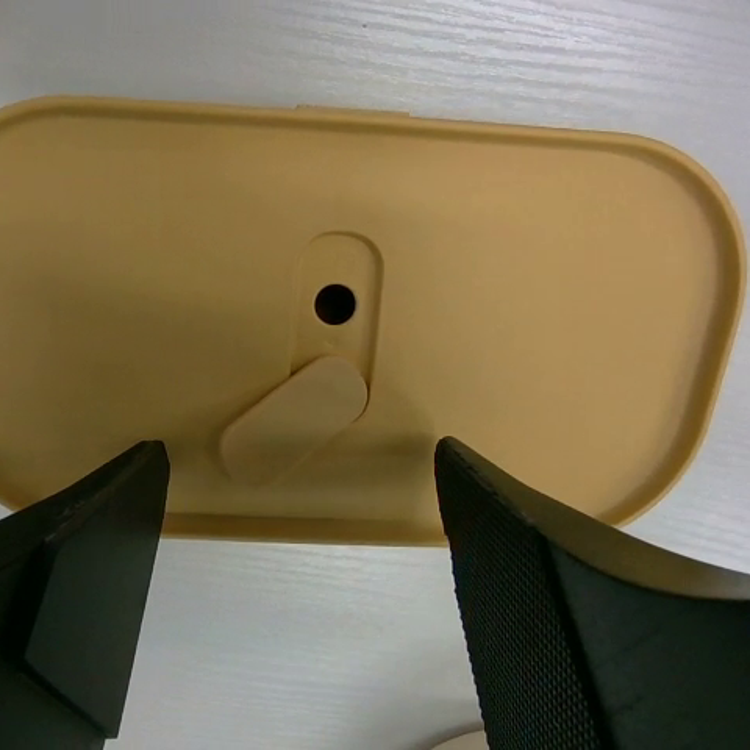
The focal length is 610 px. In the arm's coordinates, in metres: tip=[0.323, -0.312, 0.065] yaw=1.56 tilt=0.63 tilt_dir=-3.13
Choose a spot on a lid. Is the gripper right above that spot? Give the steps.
Lid: at (296, 296)
Where the gripper would land: (296, 451)
Gap right in the picture ≈ 0.001 m
Gap up in the picture ≈ 0.038 m
Picture right, in the arm's axes = (cos(yaw), sin(yaw)) = (cos(1.56), sin(1.56)) = (0.011, 1.000)
Picture up, in the arm's axes = (-sin(yaw), cos(yaw)) = (-1.000, 0.011)
Move = gap right × picture right + gap up × picture up = 0.001 × (0.011, 1.000) + 0.038 × (-1.000, 0.011) = (-0.038, 0.001) m
New position = tip + move = (0.323, -0.312) + (-0.038, 0.001) = (0.285, -0.311) m
Length of the move = √((-0.038)² + 0.001²) = 0.038 m
Lined up (within 0.02 m)? 0.038 ≥ 0.02, so no
